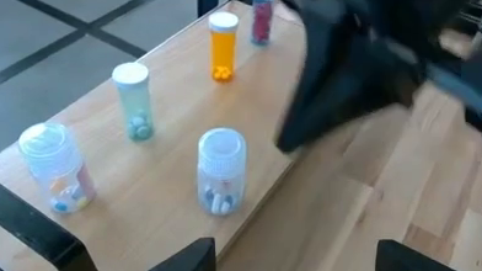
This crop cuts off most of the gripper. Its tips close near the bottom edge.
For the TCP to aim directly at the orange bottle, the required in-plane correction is 2 inches left and 3 inches up.
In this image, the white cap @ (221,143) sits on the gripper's left.
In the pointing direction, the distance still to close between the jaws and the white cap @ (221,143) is 6 inches.
